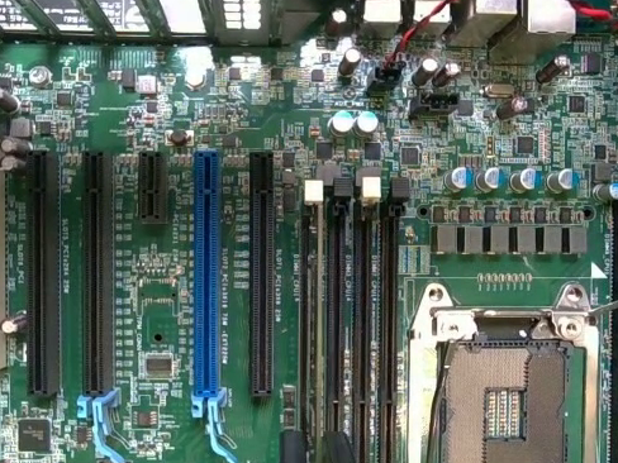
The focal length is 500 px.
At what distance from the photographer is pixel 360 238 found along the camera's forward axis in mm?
193

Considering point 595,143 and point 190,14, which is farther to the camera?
point 595,143

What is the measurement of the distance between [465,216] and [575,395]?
0.08 m

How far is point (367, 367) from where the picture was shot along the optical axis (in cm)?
19.2

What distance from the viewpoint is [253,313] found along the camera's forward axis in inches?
7.24

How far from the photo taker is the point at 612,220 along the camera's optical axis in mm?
206

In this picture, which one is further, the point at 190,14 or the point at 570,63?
the point at 570,63

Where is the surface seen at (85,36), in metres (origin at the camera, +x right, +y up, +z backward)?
(-0.083, 0.073, -0.184)

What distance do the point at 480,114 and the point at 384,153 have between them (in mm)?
42

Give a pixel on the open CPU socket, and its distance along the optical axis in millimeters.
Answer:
(503, 414), 197 millimeters

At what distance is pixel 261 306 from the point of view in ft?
0.62

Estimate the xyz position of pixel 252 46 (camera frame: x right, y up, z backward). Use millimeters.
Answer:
(-22, 72, -196)

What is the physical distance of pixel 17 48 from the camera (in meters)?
0.18

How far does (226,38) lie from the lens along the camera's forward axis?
0.623 ft

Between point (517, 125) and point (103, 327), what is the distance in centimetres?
17.9

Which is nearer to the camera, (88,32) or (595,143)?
(88,32)

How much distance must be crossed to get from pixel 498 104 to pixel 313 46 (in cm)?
7.6

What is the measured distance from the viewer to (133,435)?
184mm
